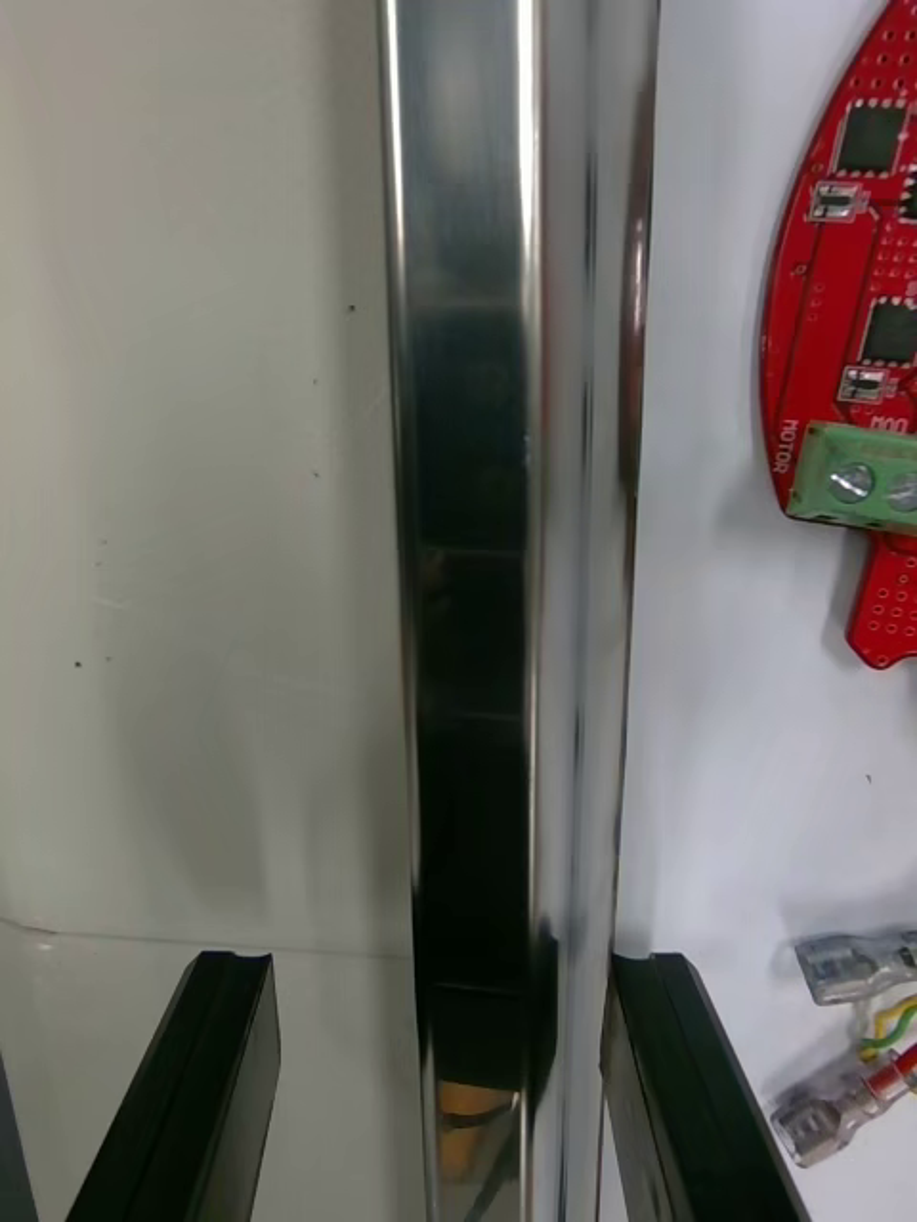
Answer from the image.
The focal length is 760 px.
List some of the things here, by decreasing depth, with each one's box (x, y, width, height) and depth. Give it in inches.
- clear wire connector: [772, 1046, 145, 123]; 4.3 in
- clear wire connector: [795, 932, 122, 74]; 4.0 in
- red circuit board: [762, 0, 155, 668]; 3.2 in

